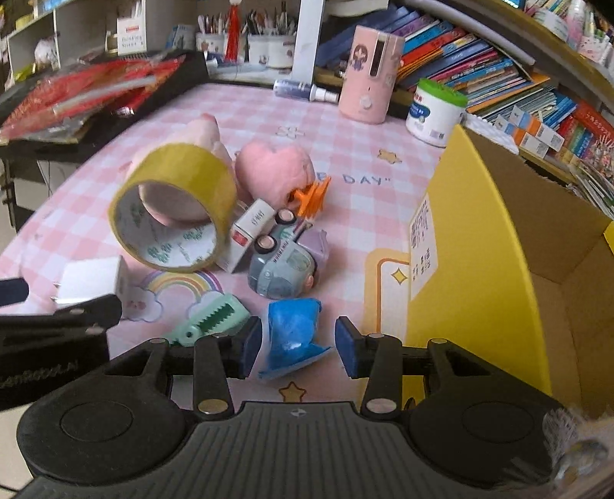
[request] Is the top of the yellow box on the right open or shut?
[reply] Open
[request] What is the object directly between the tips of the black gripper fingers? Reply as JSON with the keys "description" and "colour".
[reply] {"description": "a small object with a narrow top and a wider, flared bottom", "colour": "blue"}
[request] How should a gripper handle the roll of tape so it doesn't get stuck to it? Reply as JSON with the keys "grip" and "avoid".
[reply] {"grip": "pinch the ring by its two flat side edges", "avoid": "pressing on any exposed sticky surface"}
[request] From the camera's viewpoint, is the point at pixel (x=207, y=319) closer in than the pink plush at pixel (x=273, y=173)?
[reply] yep
